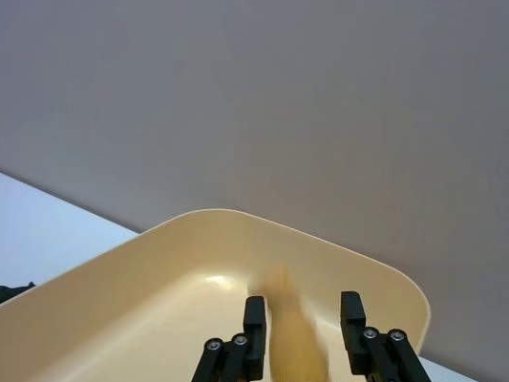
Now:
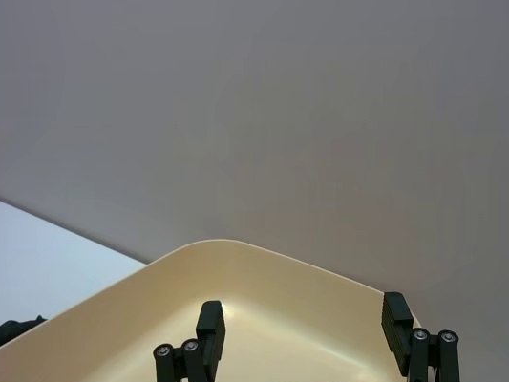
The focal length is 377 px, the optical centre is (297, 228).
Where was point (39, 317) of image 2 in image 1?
[31, 283]
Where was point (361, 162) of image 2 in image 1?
[367, 126]
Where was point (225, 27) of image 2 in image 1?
out of view
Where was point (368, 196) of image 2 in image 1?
[373, 162]
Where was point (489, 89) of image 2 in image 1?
[507, 43]
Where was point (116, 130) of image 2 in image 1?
[112, 93]
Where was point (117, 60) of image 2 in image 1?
[112, 17]
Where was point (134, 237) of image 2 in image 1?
[131, 207]
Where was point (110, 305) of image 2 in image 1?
[105, 271]
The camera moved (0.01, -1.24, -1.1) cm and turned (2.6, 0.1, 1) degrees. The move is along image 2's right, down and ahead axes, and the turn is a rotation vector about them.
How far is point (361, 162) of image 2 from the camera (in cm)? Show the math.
Match in image 1: (367, 126)
Lens distortion: small
Without the rotation = (367, 126) rotated by (-2.6, -0.1, -1) degrees = (364, 143)
Shift in y = 143 - 162 = -19 px
Pixels from centre = 143 - 228 = -85 px
Depth = (focal length × move down - pixels from centre × move ahead) / shift = (377 × (-1.24) - (-85) × (-1.1)) / (-19) = (-467.48 - 93.5) / (-19) = -560.98 / (-19) = 29.5 cm
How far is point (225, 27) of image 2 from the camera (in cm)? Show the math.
Match in image 1: out of view, so can't triangulate
Estimated depth ≈ 28.7 cm
